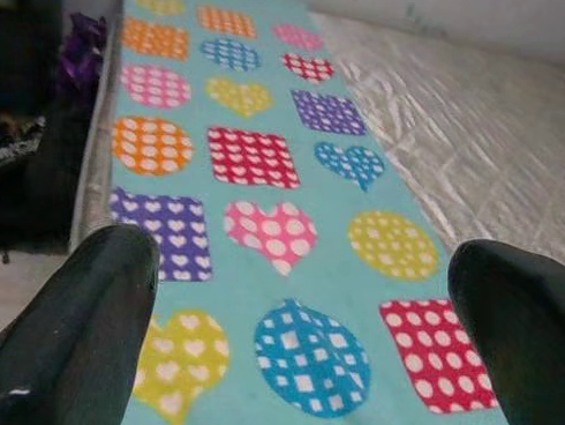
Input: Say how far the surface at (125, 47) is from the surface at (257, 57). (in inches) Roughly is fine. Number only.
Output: 11
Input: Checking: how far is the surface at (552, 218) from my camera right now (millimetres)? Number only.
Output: 845
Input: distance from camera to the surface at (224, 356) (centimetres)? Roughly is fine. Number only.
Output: 46
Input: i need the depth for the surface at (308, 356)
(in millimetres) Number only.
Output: 488
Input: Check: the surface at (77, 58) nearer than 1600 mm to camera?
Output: yes
